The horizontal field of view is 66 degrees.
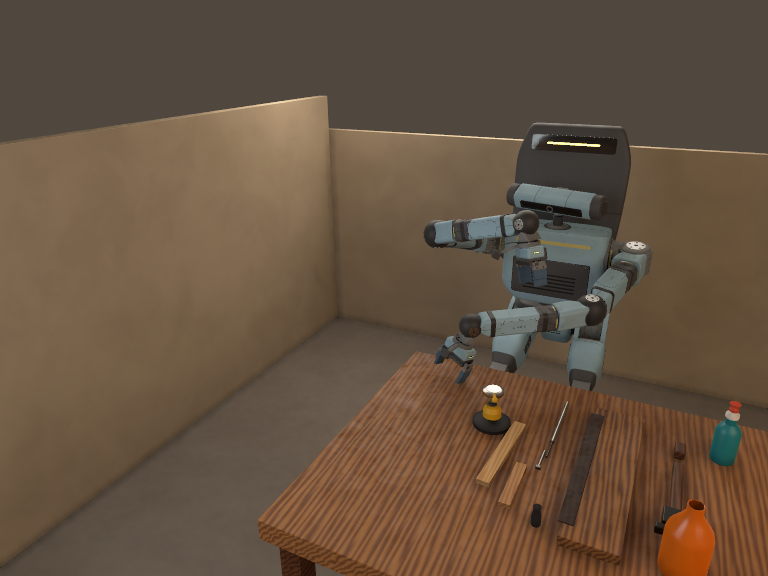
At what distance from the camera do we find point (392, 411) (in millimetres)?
1763

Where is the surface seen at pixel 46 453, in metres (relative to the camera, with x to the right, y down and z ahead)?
(-1.318, 0.646, 2.304)

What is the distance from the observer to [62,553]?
89.32 inches

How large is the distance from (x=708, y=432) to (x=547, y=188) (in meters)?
0.987

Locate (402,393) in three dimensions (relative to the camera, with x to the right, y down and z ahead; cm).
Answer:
(5.8, 33.1, 185.2)

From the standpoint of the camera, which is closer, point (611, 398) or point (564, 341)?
point (611, 398)

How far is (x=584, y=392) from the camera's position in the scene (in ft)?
6.052

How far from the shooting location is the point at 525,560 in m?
1.251

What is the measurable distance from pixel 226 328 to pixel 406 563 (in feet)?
6.970

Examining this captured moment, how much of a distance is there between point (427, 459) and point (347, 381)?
6.129 feet

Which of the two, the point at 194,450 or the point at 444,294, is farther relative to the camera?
the point at 444,294

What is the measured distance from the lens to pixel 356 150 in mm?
3672

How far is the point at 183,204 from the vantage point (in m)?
2.727

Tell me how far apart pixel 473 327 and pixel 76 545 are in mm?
1789

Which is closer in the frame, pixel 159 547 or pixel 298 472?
pixel 159 547

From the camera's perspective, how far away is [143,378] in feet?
8.804

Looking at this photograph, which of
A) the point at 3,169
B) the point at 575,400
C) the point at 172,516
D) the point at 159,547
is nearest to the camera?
the point at 575,400

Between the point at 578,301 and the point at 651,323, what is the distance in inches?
61.50

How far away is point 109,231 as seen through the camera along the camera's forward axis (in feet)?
7.854

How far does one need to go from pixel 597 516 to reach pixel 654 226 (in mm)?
2107

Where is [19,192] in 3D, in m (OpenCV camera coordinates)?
(-1.262, -0.331, 2.043)

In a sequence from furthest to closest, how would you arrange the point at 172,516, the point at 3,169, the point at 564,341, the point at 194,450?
the point at 194,450 > the point at 564,341 > the point at 172,516 > the point at 3,169

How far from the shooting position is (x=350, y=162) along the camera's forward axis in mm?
3722
